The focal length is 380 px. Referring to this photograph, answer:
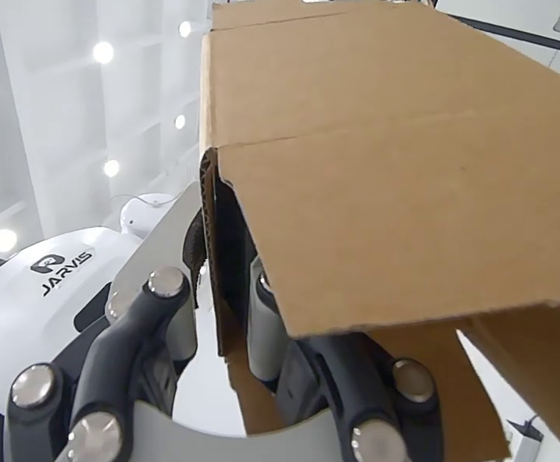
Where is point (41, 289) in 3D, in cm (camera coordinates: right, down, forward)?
(-24.6, 6.3, 36.7)

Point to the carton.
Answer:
[425, 167]

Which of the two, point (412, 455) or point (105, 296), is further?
point (105, 296)

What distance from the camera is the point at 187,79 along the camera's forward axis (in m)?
6.09

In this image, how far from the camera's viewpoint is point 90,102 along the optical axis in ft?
14.93

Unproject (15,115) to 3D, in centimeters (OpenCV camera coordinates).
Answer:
(-292.2, -123.5, 371.1)

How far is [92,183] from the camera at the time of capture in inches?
196.79

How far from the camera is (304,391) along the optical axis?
8.1cm

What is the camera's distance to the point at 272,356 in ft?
0.29

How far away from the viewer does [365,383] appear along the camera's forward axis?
70mm

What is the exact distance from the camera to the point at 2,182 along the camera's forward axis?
13.480 ft

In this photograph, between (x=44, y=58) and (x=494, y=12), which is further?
(x=44, y=58)

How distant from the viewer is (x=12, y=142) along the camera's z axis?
3.90 m

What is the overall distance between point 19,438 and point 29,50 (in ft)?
15.87

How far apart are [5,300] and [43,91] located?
462.8 centimetres

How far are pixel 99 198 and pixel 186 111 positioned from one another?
220.3 centimetres

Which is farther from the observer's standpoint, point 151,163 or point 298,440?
point 151,163

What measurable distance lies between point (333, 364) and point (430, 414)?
1.9cm
